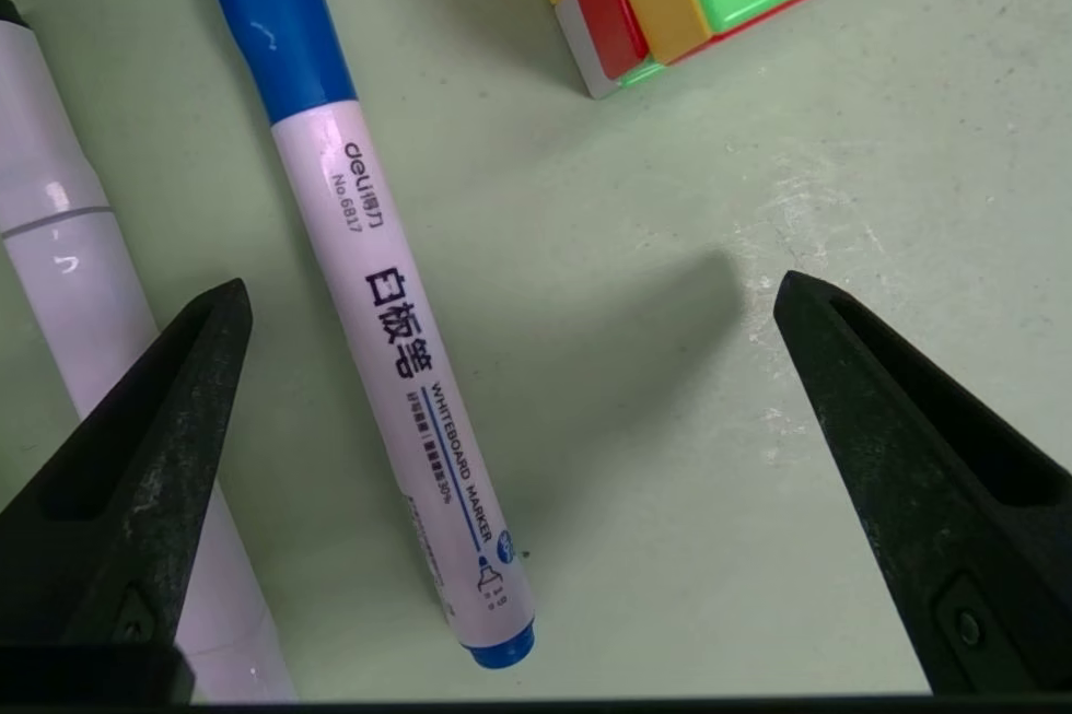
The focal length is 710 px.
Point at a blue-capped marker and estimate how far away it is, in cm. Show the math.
Pixel: (373, 311)
Endpoints: (335, 302), (418, 272)
Apparent size = √((418 - 335)² + (302 - 272)²) = 88 px
Physical size ≈ 1.5 cm
Distance = focal length × physical size / apparent size = 710 × 1.5 / 88 = 12.1 cm
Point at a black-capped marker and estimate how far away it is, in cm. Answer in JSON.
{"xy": [50, 222], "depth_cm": 11.5}
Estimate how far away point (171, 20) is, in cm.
12.4
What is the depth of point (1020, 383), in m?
0.144
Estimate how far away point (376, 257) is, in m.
0.118
